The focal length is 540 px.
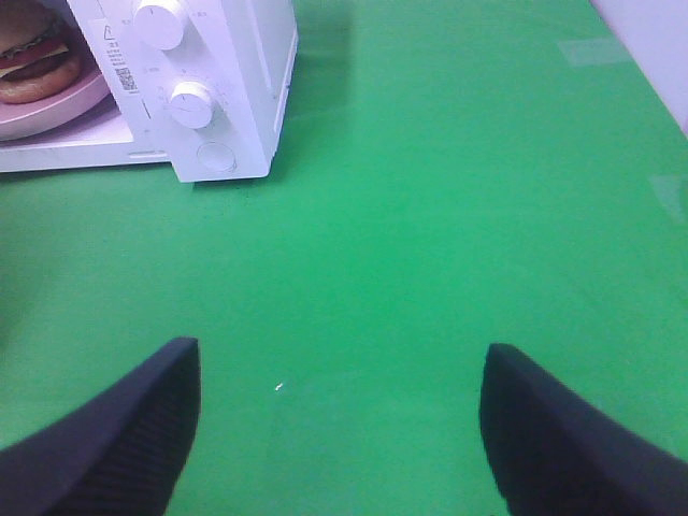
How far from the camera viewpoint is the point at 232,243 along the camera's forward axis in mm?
496

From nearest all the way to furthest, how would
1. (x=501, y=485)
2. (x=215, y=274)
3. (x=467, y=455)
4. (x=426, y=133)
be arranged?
(x=501, y=485) < (x=467, y=455) < (x=215, y=274) < (x=426, y=133)

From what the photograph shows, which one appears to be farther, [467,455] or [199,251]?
[199,251]

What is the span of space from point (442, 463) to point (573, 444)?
0.954ft

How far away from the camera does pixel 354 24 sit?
760mm

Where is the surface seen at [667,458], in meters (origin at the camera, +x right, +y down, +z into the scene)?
(0.044, 0.030, 0.075)

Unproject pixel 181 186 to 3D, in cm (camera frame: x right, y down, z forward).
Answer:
(-16.9, -5.3, 55.9)

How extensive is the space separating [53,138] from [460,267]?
1.423 ft

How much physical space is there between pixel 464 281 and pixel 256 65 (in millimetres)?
270

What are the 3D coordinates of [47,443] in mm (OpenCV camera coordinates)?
(-40, 28, 73)

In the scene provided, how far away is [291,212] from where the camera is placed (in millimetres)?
516

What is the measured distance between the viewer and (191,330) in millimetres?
436

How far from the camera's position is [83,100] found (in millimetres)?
560

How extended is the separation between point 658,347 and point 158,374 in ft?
1.282

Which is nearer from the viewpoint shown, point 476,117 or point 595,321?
point 595,321

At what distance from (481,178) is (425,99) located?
0.481 ft

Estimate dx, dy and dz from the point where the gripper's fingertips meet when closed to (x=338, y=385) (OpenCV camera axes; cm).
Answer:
(-0.5, 7.6, 26.9)

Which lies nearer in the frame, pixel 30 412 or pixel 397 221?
pixel 30 412

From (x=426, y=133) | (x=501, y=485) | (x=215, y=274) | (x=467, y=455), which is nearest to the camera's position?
(x=501, y=485)

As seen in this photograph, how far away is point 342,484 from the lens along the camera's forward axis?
1.131ft

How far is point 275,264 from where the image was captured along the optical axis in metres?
0.473

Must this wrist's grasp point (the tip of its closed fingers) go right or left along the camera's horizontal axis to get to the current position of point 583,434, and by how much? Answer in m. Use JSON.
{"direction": "right", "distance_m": 0.036}

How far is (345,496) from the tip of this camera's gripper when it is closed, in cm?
25.5

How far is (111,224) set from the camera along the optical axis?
53.2cm

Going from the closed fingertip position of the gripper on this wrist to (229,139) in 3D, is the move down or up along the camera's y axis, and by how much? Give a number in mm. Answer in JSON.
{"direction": "up", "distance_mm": 122}

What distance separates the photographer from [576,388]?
370 mm

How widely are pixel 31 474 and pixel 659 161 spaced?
0.565 metres
